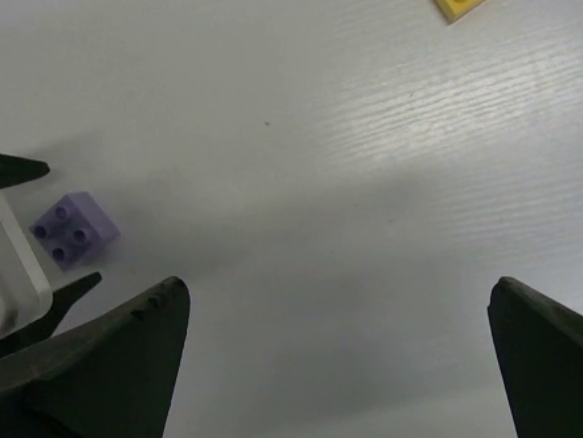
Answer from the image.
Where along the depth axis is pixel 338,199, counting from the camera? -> Approximately 28.1 cm.
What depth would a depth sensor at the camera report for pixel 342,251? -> About 28.4 cm from the camera.
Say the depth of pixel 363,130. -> About 27.4 cm.
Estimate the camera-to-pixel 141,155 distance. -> The camera is 29.8 cm from pixel 141,155.
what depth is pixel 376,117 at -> About 27.2 cm.
